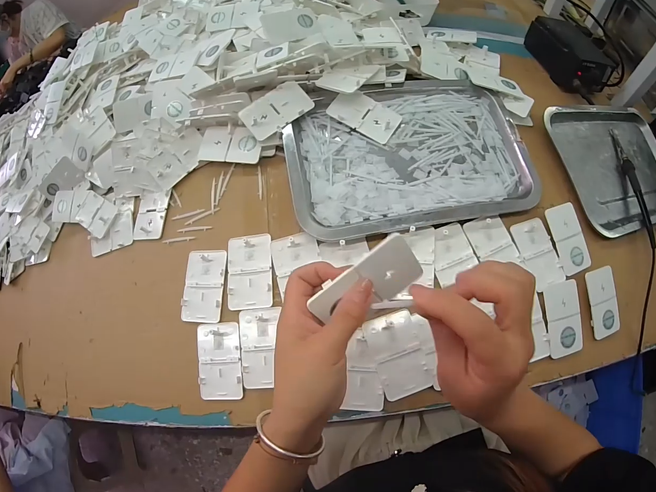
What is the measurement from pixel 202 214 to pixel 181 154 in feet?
0.327

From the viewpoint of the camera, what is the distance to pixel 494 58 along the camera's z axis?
449 mm

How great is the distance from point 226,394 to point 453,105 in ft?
1.547

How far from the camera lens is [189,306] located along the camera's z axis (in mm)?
358

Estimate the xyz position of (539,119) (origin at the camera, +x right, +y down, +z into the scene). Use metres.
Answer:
(0.324, -0.215, 0.410)

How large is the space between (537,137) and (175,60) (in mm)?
563

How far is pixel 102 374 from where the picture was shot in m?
0.347

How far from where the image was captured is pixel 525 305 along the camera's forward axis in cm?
16.2

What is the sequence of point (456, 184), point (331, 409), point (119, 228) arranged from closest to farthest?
point (331, 409)
point (456, 184)
point (119, 228)

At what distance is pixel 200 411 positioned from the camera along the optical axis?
320mm

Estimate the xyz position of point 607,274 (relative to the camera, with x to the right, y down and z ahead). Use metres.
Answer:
(0.355, 0.018, 0.303)

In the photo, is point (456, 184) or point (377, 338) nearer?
point (377, 338)

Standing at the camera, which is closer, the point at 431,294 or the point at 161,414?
the point at 431,294

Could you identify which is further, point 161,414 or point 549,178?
point 549,178

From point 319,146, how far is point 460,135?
0.610ft

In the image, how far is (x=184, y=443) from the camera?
1.029 meters

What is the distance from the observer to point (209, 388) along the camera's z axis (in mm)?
324

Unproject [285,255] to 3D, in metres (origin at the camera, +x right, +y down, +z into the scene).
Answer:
(-0.048, 0.010, 0.367)

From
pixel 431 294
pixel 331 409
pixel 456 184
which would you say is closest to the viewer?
pixel 431 294

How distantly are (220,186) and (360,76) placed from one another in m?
0.232

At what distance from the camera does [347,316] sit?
0.722 feet

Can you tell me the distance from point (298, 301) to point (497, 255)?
0.245 m

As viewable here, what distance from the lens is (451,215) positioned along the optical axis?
1.145 ft
